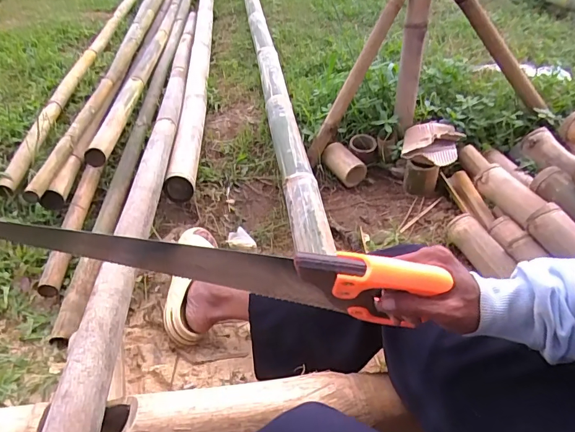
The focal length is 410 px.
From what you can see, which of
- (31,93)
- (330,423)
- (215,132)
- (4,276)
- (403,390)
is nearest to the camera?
(330,423)

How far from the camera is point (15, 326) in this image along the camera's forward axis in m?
0.807

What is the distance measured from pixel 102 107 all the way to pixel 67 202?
0.405m

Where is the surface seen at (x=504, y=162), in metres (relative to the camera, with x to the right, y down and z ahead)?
(0.577, -0.143, 1.132)

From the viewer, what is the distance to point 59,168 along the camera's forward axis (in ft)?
3.321

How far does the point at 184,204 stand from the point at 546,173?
0.847 metres

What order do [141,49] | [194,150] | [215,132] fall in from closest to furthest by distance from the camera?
[194,150], [215,132], [141,49]

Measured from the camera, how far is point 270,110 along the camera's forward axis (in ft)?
4.098

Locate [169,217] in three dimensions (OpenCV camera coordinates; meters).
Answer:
(-0.311, 0.005, 1.073)

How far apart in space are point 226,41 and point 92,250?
5.221 feet

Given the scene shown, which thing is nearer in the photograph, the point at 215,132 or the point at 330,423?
the point at 330,423

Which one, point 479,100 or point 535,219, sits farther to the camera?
point 479,100

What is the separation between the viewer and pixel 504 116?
3.773ft

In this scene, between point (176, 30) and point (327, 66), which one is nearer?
point (327, 66)

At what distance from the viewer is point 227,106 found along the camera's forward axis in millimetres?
1401

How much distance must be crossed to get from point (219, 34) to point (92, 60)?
1.899ft

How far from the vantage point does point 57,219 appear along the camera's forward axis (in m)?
1.047

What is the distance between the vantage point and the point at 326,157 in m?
1.177

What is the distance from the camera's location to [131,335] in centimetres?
78.5

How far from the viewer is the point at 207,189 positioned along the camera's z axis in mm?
1126

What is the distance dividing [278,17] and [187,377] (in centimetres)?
169.3

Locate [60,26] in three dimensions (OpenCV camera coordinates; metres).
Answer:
(-1.102, -0.922, 1.935)

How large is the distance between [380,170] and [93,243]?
91.7 cm
